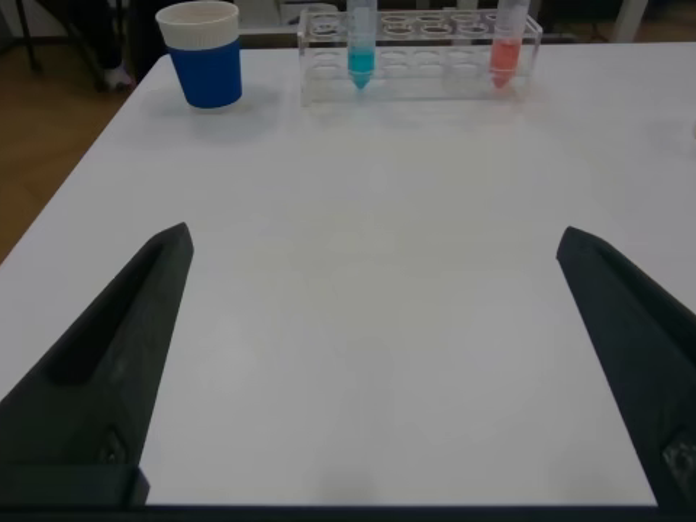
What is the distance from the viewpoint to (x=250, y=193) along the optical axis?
1.251ft

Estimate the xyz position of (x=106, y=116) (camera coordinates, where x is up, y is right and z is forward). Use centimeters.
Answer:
(63.5, -106.4, 202.7)

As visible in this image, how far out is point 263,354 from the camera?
0.884ft

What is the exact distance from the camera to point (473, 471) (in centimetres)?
22.2

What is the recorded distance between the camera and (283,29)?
6.415 feet

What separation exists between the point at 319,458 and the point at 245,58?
1.696ft

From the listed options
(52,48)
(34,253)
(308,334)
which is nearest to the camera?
(308,334)

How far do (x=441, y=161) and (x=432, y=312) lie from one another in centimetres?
17.5

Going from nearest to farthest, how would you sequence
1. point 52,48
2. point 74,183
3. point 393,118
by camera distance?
point 74,183 < point 393,118 < point 52,48

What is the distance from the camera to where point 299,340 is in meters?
0.28

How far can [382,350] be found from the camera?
0.889 ft

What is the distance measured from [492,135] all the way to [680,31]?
3176 mm

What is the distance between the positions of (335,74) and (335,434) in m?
0.40

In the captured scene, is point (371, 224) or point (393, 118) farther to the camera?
point (393, 118)

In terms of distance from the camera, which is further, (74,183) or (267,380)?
(74,183)

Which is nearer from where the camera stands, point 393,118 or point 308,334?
point 308,334

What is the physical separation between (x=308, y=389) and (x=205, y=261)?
12.6cm

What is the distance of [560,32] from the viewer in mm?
2779

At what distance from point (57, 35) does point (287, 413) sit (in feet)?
11.05

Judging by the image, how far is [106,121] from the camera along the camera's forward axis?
1992 mm

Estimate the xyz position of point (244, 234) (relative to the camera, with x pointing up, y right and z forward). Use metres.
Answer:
(0.020, -0.077, 0.345)

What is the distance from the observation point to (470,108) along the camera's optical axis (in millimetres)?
489

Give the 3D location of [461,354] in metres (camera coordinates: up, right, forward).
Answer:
(-0.053, 0.065, 0.269)
